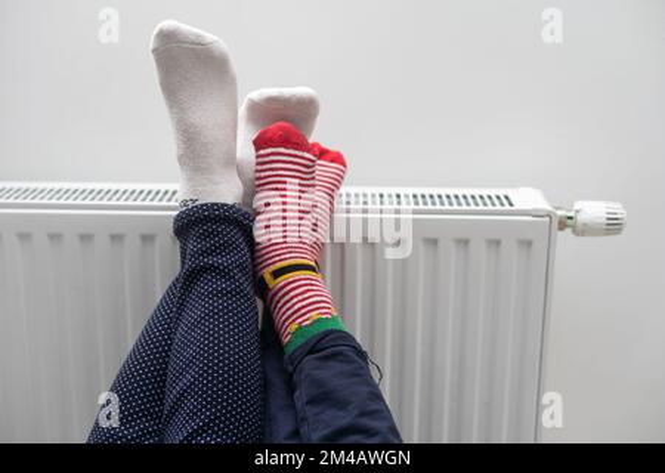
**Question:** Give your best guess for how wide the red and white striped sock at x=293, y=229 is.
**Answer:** 0.09 m

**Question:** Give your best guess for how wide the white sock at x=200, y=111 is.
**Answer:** 0.08 m

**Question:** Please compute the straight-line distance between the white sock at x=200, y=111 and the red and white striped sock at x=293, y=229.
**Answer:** Estimated: 0.18 m.

